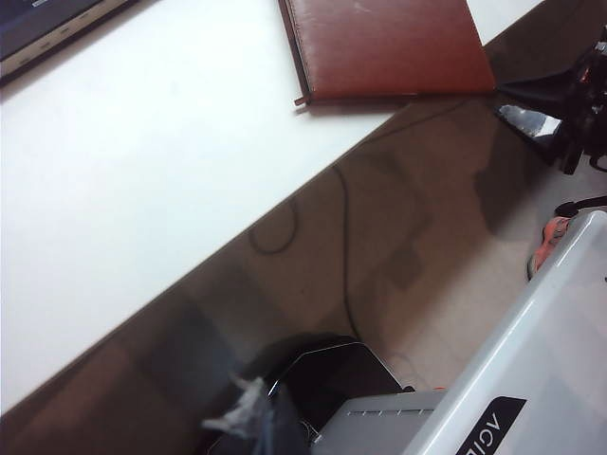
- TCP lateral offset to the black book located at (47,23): 18 centimetres left
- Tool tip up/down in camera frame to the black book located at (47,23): Up
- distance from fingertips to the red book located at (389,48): 40 centimetres
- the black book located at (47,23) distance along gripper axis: 28 centimetres
